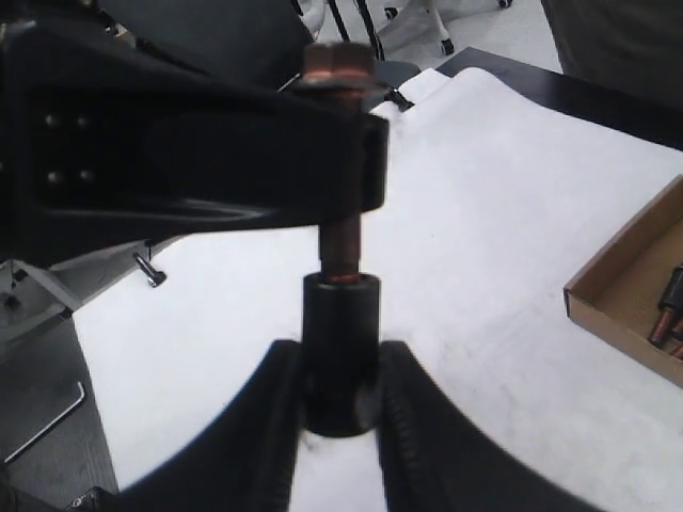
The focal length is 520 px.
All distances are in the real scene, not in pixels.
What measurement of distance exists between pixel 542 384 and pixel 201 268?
414mm

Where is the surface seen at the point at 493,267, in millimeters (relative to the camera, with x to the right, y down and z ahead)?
(139, 32, 485)

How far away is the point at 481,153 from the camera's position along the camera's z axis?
603 millimetres

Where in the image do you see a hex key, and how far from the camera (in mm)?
[58, 419], 557 mm

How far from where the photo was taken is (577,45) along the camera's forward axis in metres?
0.613

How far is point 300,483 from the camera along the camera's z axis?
40.8cm

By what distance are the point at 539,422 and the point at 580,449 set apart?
0.099ft

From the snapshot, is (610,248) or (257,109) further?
(610,248)

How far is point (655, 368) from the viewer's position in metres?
0.367

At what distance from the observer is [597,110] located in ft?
1.920

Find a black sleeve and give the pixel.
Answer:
(339, 353)

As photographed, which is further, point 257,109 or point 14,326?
point 14,326

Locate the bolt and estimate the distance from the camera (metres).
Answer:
(340, 248), 0.111 metres

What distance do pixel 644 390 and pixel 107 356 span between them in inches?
20.71

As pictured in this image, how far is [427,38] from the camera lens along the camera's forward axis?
2.444m

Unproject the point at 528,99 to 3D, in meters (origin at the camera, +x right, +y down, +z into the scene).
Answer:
(0.226, -0.163, 0.642)

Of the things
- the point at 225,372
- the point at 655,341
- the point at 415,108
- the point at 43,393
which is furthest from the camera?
the point at 415,108

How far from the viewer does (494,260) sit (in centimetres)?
49.0

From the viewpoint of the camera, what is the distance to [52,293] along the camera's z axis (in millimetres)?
1967

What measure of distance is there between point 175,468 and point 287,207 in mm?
52
